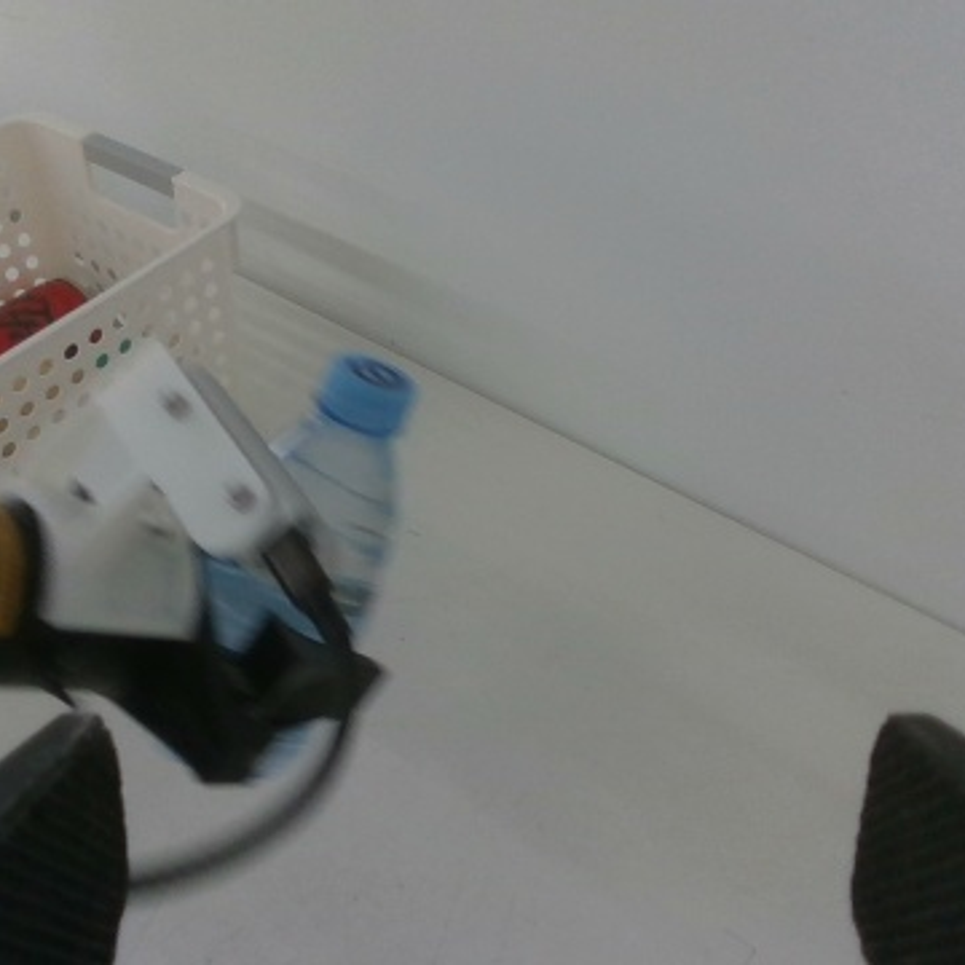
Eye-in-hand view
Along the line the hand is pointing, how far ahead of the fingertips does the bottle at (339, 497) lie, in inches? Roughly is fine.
11 in.
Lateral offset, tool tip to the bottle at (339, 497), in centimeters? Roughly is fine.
Left by 4 cm.
